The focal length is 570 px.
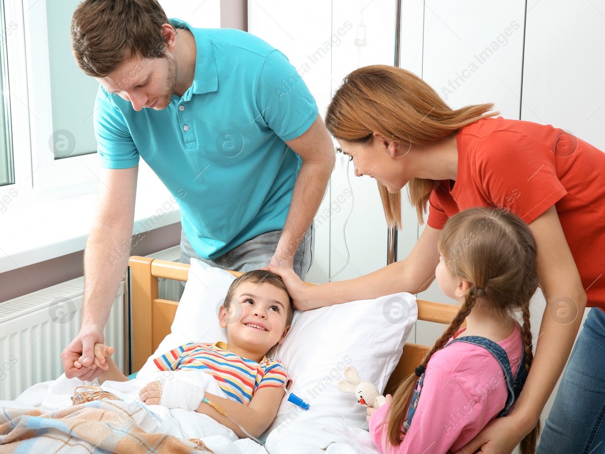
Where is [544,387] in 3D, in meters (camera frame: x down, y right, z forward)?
(0.26, 0.40, 0.93)

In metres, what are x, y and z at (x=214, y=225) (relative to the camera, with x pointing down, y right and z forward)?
(-0.01, -0.25, 1.61)

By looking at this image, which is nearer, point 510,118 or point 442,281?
point 442,281

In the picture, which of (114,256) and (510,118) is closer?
(114,256)

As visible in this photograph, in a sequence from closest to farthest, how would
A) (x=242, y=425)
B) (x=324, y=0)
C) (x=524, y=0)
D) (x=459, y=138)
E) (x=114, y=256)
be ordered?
(x=459, y=138)
(x=242, y=425)
(x=114, y=256)
(x=524, y=0)
(x=324, y=0)

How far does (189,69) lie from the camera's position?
143 cm

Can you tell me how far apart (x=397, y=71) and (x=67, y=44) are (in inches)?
59.4

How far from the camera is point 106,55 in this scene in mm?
1139

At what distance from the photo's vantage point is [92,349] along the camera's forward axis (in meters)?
1.29

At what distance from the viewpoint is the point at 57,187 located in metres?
2.08

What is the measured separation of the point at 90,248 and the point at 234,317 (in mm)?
421

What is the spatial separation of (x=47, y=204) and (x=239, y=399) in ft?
3.95

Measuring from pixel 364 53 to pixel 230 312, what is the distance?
129 cm

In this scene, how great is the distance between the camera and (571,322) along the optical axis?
91 cm

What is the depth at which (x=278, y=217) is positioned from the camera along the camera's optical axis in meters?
1.64

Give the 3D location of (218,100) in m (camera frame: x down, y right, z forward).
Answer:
(-0.32, -0.21, 1.45)

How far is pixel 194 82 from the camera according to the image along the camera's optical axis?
1419 mm

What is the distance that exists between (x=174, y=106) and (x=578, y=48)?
1326 millimetres

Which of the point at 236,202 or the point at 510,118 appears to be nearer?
the point at 236,202

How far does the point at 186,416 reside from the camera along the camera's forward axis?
3.88 ft

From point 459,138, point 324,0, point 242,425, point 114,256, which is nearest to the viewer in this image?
point 459,138

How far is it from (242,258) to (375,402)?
675 mm

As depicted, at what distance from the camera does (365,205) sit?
2.32 meters
